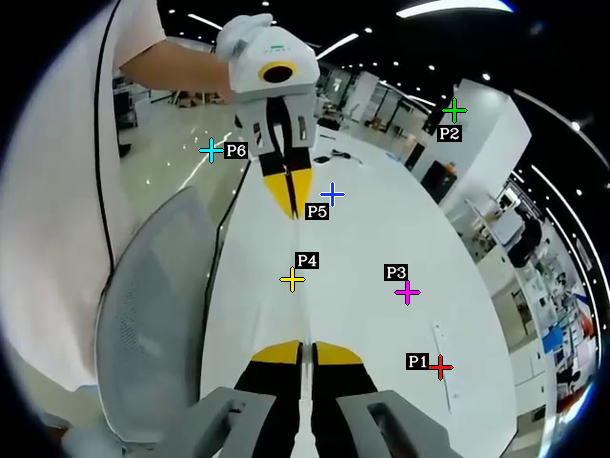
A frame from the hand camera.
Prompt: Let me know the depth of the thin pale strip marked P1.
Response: Approximately 38.2 cm.

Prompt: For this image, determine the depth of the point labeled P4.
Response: 44.5 cm.

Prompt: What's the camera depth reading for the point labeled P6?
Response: I'd say 278.5 cm.

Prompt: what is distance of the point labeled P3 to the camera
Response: Its depth is about 52.7 cm.

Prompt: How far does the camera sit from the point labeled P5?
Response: Maybe 74.4 cm.

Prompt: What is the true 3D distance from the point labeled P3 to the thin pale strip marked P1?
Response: About 25.3 cm, straight-line.

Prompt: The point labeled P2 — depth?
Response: About 197.7 cm.

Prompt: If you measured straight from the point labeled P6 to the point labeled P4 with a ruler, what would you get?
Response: approx 323.8 cm

